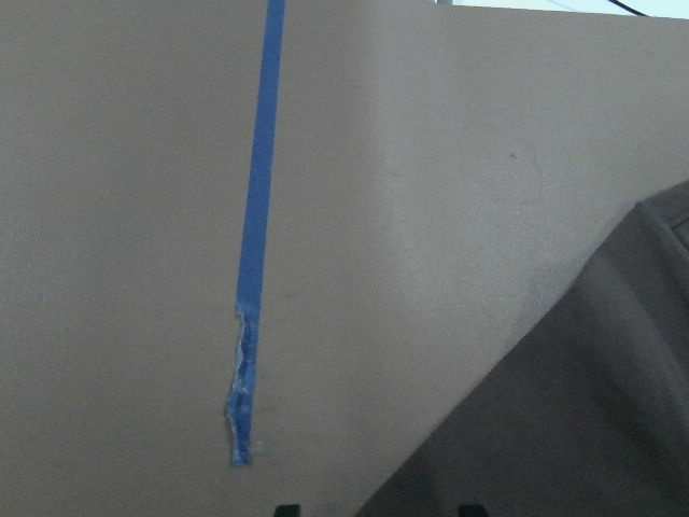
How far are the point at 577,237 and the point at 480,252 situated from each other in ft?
0.152

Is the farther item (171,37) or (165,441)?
(171,37)

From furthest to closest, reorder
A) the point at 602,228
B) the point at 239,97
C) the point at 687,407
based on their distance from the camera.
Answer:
the point at 239,97
the point at 602,228
the point at 687,407

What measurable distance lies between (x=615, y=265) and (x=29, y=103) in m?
0.283

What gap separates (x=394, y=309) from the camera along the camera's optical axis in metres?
0.202

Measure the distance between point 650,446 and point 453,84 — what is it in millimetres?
191

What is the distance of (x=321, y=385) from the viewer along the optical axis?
185 mm

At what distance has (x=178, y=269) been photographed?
0.671ft

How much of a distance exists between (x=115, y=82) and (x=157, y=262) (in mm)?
110

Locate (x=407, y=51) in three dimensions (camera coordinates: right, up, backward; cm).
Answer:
(3.5, 11.7, -27.8)

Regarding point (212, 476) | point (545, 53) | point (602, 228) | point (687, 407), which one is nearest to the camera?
point (212, 476)

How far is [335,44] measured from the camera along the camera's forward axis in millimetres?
276

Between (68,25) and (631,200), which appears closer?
(631,200)

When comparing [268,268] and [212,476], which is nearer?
[212,476]

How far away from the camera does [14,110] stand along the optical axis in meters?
0.240

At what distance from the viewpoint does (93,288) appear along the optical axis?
0.199 metres

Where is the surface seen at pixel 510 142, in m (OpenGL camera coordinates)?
(0.083, 0.059, -0.249)

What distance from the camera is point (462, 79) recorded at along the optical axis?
0.269 meters

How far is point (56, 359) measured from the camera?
0.184m

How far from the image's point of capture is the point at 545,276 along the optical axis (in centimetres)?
21.4

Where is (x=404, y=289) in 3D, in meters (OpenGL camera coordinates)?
(0.024, -0.011, -0.207)

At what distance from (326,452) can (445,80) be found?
198 millimetres

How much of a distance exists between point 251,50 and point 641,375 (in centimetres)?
24.2
